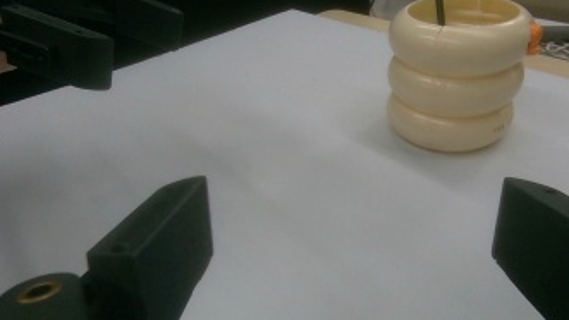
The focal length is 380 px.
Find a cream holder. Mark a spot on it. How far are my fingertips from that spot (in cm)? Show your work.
Where the fingertips would meet: pixel (346, 192), depth ≈ 11.2 cm
Cream holder: pixel (456, 66), depth ≈ 24.8 cm
Ahead = object depth − fingertip depth = 24.8 − 11.2 = 13.6 cm
Right of the fingertips ≈ 8.4 cm
Down from the fingertips ≈ -7.6 cm
Distance = √(ahead² + right² + down²) = √(13.6² + 8.4² + (-7.6)²) = 17.7 cm
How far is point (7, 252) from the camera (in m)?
0.253
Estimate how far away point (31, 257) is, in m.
0.248
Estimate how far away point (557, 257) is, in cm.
7.3
